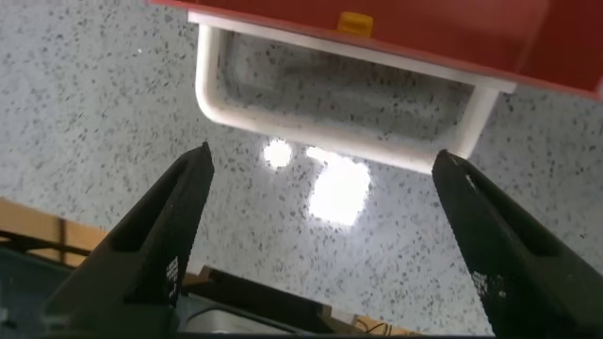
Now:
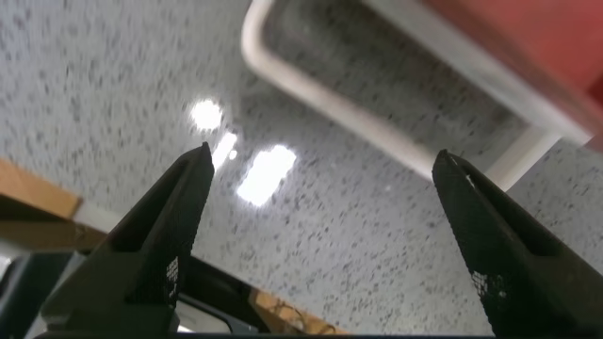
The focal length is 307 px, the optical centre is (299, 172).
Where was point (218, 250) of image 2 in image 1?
[253, 267]
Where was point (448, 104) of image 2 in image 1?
[402, 91]
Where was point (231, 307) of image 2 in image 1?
[298, 320]
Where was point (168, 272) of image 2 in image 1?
on the gripper
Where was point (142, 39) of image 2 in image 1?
[151, 122]
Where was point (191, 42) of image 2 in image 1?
[182, 114]
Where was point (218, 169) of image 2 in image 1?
[231, 201]
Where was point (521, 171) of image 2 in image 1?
[475, 132]
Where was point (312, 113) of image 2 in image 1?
hidden
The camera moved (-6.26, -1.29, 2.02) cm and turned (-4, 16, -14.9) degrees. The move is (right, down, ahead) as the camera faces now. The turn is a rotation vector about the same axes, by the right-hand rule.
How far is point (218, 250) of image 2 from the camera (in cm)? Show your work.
In image 1: (253, 267)
Lens distortion: small
Without the rotation = (253, 267) rotated by (4, -16, 14.9) degrees = (139, 224)
Shift in x = 139 - 218 = -79 px
Pixels from centre = 139 - 299 = -160 px
Depth = (focal length * move right - pixels from centre * move ahead) / shift = (307 * (-6.26) - (-160) * 2.02) / (-79) = (-1921.82 - (-323.2)) / (-79) = -1598.62 / (-79) = 20.2 cm
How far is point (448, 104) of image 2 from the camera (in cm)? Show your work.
In image 1: (402, 91)
Lens distortion: small
Without the rotation = (402, 91) rotated by (4, -16, 14.9) degrees = (334, 91)
Shift in x = 334 - 448 = -114 px
Pixels from centre = 334 - 299 = 35 px
Depth = (focal length * move right - pixels from centre * move ahead) / shift = (307 * (-6.26) - 35 * 2.02) / (-114) = (-1921.82 - 70.7) / (-114) = -1992.52 / (-114) = 17.5 cm
